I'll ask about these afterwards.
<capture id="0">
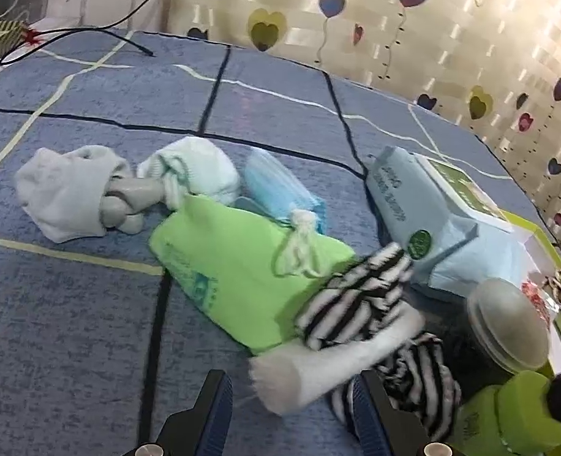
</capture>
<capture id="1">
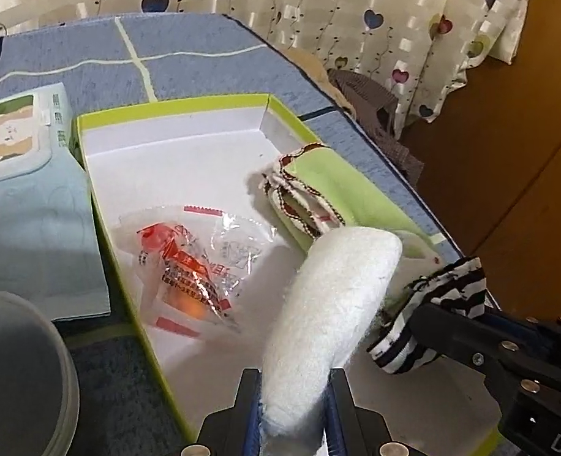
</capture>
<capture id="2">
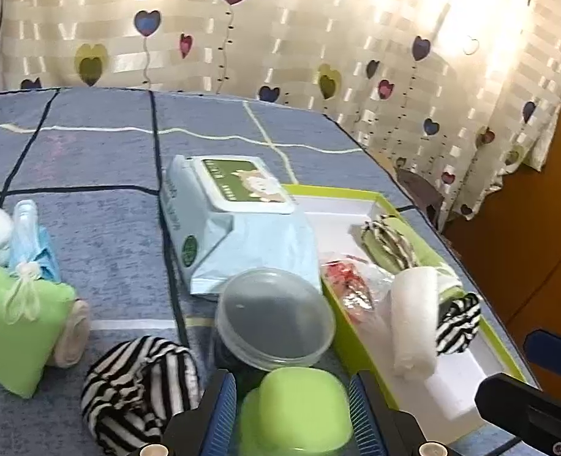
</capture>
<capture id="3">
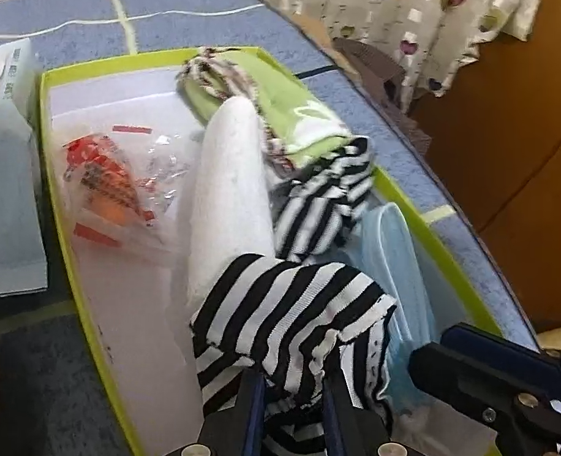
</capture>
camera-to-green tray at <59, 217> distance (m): 0.125
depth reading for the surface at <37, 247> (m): 0.111
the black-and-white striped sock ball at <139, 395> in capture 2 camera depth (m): 0.177
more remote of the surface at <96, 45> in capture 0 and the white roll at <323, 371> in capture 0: surface at <96, 45> in capture 0
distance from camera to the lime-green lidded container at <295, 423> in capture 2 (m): 0.159
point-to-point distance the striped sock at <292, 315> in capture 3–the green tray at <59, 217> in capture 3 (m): 0.094
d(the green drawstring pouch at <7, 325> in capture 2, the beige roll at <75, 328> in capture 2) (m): 0.042
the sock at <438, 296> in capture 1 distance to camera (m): 0.153
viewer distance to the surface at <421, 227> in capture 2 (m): 0.462
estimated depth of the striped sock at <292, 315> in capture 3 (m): 0.116
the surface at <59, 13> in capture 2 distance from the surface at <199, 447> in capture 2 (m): 0.671
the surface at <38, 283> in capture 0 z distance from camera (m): 0.181
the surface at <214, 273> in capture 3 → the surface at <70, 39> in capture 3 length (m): 0.295
